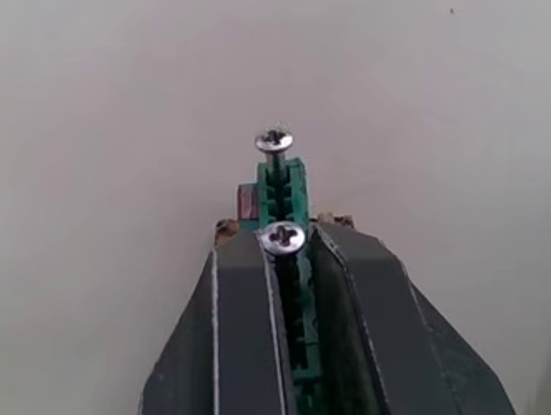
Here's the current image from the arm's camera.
**Question:** Which sits closer to the camera, point <357, 270> or the small green screw holder @ <280, 199>, in this frame?
**Answer:** point <357, 270>

**Question:** Point <262, 177> or point <233, 339>, which one's closer?
**Answer:** point <233, 339>

**Question:** how far away is the small green screw holder @ <280, 199> from point <225, 392>
Measure in inches. Round it.
**Answer:** 2in

**Question:** Point <180, 374> is it farther from camera than point <7, 339>?
**Answer:** no

**Question:** What depth does the camera see point <350, 232> at? Measure in inches. Round it.
**Answer:** 4in

**Question:** Tell me how far it is between point <7, 339> and point <262, 177>. Measure in inches. Round it.
**Answer:** 2in

**Question:** Give the 3D distance separating point <233, 339> and point <350, 232>. Measure in inches. Round it.
**Answer:** 1in

**Question:** Determine whether point <225, 392> is positioned at a distance of less than 1in from the camera.
**Answer:** no

